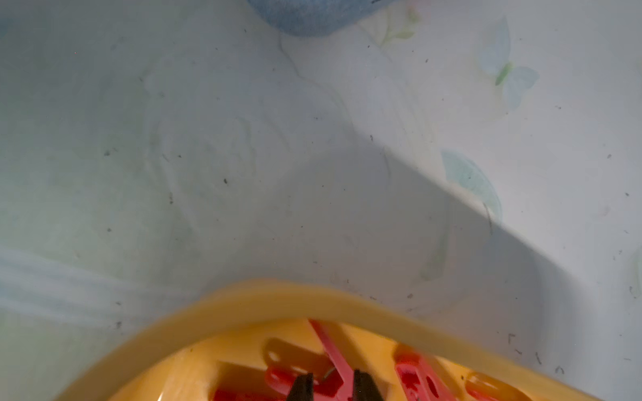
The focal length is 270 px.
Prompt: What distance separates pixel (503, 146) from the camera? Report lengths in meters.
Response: 0.153 m.

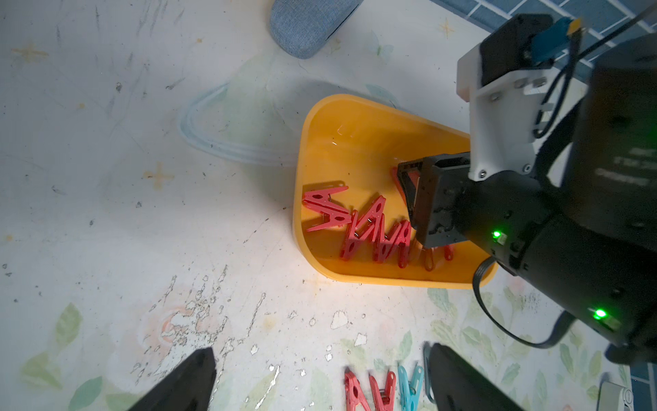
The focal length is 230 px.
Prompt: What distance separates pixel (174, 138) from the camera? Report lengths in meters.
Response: 0.226 m.

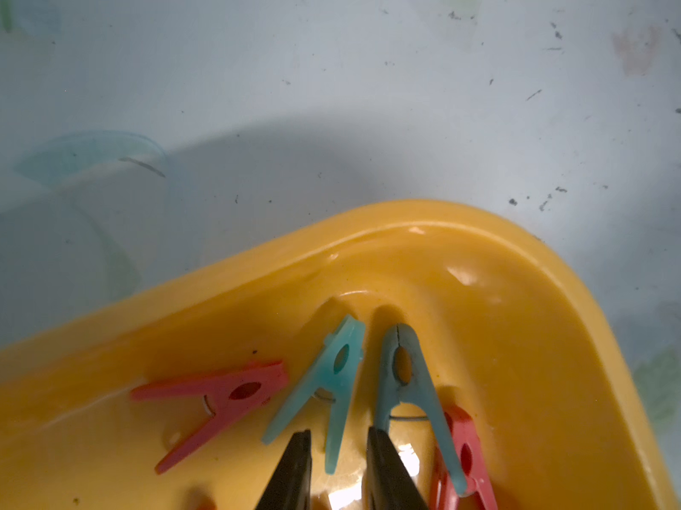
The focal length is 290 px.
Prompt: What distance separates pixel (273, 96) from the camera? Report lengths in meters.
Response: 0.126 m.

